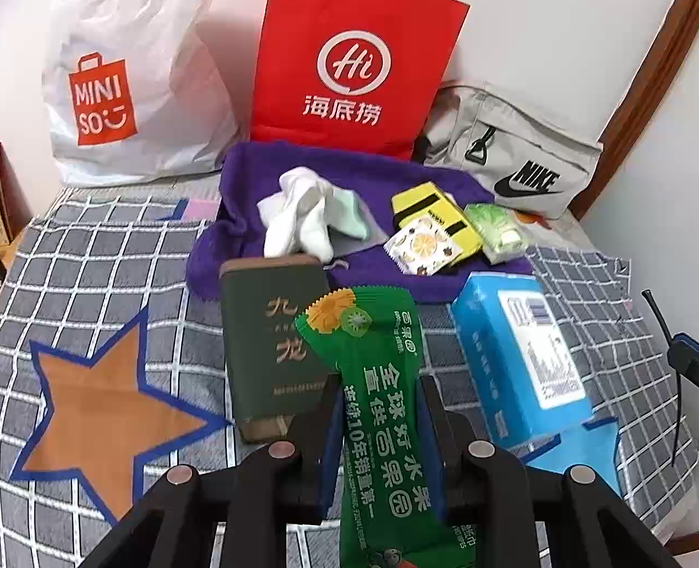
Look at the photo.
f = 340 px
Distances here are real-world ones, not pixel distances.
The segment joining pixel (531, 384) and pixel (280, 306) has a length of 19.9 centimeters.
Weighing pixel (266, 51) against pixel (306, 276) for camera distance, the nearer is pixel (306, 276).
Seen from the camera, of pixel (446, 351) and pixel (545, 374) the further one is pixel (446, 351).
Compared with pixel (280, 306), pixel (436, 309) is farther from the lens by 11.1 centimeters.
The picture puts pixel (531, 384) at a depth of 23.0 centimeters.
A string stretched from pixel (446, 351) to pixel (436, 309) would measure 4.9 centimeters.
